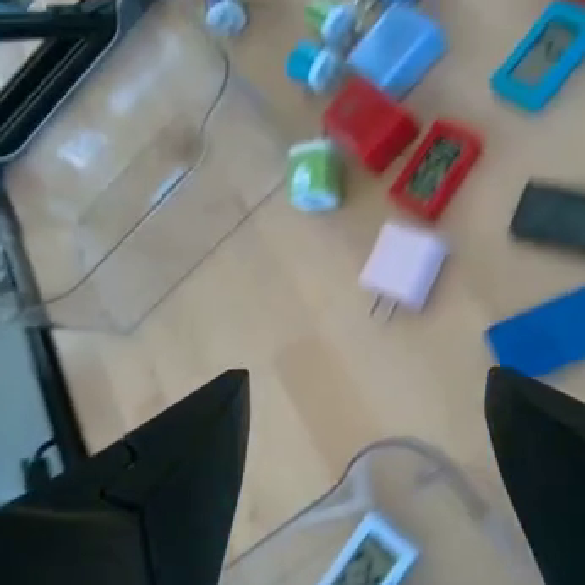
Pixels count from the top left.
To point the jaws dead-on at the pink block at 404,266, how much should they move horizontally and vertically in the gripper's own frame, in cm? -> 4.0 centimetres right / 4.4 centimetres down.
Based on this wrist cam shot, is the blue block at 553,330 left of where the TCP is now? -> No.
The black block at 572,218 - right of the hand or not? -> Yes.
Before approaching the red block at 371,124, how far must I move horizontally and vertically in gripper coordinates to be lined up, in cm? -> 2.2 centimetres right / 3.7 centimetres up.
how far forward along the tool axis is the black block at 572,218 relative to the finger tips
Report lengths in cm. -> ~21.2 centimetres.
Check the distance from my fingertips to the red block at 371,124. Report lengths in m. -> ~0.303 metres.
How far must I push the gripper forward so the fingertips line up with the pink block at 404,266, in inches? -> ~9.1 inches.
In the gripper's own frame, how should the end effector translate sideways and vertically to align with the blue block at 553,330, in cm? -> 11.7 centimetres right / 6.6 centimetres down.
